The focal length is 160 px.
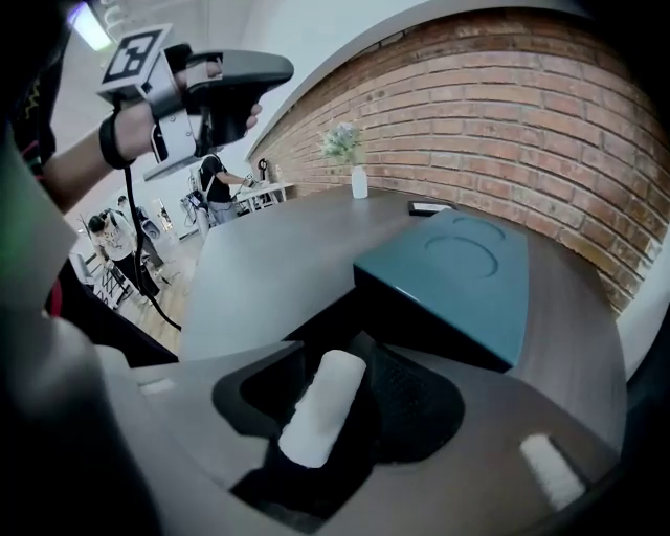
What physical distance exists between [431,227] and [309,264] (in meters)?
0.200

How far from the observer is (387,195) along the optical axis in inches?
23.44

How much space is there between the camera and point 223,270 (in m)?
0.295

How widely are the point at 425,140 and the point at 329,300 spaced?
63.1 centimetres

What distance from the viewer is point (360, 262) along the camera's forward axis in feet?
0.480

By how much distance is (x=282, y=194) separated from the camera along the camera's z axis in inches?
59.37

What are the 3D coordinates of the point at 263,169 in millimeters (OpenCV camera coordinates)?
(-1113, -1430, 2016)

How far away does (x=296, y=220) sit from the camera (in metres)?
0.472

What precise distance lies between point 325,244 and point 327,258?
0.053 m

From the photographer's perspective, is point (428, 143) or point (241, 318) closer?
point (241, 318)

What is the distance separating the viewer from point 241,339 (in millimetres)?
164

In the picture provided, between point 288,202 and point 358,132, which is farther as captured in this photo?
point 288,202

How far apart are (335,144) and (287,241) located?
418 mm

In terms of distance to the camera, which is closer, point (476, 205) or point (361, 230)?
point (361, 230)

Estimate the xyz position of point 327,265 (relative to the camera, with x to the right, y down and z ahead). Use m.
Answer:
(-0.018, 0.001, 0.263)

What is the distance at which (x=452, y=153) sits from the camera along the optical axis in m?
0.383

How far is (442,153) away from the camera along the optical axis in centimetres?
41.0

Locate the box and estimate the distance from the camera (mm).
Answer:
[445,277], 116 mm
